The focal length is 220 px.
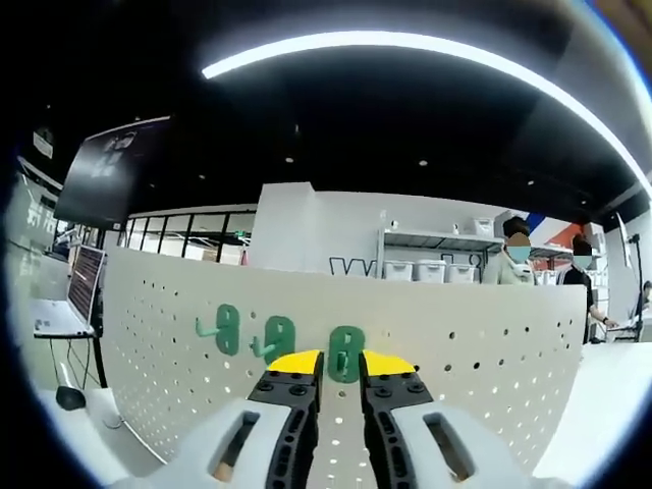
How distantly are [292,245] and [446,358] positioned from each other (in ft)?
8.676

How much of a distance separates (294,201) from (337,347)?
2867mm

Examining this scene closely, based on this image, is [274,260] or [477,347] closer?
[477,347]

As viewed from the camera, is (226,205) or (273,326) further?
(226,205)

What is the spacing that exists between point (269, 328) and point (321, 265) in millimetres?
2635

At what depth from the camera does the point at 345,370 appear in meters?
0.139

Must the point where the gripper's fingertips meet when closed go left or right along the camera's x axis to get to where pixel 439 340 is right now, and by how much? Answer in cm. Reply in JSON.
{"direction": "right", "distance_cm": 6.2}

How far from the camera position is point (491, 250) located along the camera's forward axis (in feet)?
7.752

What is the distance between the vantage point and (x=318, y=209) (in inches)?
117.32

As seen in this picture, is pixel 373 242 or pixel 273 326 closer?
pixel 273 326

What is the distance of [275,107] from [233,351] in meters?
2.400

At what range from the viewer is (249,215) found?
3.695m

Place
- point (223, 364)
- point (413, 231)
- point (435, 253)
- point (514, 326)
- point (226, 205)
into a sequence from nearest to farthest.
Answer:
point (514, 326)
point (223, 364)
point (413, 231)
point (435, 253)
point (226, 205)

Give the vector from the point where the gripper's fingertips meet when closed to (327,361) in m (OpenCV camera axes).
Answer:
(-0.019, 0.025, 0.014)

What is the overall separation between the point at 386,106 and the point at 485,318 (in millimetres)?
2182

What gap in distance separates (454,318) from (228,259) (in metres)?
3.990

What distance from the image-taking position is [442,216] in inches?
105.90

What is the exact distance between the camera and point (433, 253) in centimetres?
261.1

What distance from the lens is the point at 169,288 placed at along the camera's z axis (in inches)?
6.93

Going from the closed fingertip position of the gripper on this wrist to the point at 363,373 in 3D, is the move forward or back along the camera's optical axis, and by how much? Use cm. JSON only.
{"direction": "back", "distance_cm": 3.8}

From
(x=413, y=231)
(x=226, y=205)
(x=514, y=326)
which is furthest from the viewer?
(x=226, y=205)

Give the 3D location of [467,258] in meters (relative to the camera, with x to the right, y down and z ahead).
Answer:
(1.757, 0.103, 2.573)

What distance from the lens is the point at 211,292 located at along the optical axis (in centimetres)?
16.7

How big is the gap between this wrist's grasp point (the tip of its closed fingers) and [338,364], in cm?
3.1

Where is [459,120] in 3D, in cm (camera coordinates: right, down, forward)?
(122.6, -131.0, 162.6)

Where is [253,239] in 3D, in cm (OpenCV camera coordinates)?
(-115.4, -14.7, 277.3)

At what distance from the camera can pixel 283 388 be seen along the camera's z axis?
0.063m
